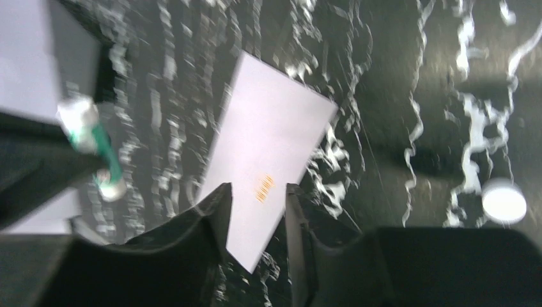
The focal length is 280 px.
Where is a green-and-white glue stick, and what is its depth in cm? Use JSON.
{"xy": [78, 110], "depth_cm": 16.9}
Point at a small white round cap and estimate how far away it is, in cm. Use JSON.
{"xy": [503, 198], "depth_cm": 16.0}
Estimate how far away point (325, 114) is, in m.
0.236
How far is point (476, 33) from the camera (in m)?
0.168
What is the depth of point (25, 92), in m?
0.561
